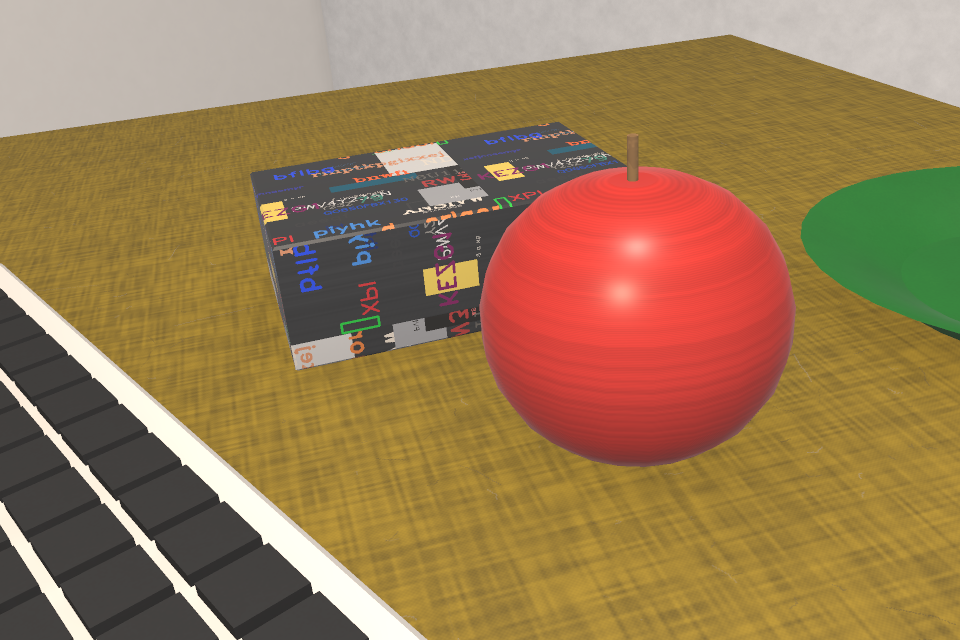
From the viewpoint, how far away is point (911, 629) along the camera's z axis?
0.575 ft

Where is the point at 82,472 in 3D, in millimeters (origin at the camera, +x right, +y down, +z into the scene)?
(-93, 36, 218)

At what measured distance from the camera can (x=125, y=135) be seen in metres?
0.545

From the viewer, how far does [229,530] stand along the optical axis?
190 mm

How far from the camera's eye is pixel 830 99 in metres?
0.496

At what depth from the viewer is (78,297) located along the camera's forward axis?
0.342m

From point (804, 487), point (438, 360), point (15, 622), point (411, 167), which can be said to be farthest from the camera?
point (411, 167)

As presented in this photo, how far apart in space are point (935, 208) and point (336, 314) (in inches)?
8.31

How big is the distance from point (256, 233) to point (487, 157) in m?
0.117

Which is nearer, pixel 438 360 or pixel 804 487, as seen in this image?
pixel 804 487

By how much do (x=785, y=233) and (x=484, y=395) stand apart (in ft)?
0.487

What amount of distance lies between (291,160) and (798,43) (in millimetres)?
2421

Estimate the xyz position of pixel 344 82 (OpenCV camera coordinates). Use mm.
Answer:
(-558, -978, 3846)

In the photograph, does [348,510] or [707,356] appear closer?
[707,356]

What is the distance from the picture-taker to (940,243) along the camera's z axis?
12.43 inches

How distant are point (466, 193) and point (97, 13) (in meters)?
3.192

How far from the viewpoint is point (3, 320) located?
0.952ft

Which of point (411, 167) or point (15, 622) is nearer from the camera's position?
point (15, 622)

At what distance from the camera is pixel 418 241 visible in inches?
10.79

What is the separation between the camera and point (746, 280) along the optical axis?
19.3cm

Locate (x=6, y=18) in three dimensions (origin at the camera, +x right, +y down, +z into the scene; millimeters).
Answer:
(-1446, -921, 2851)

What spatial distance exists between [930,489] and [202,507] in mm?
161

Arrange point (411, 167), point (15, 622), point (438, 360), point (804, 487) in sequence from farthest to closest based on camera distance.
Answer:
1. point (411, 167)
2. point (438, 360)
3. point (804, 487)
4. point (15, 622)
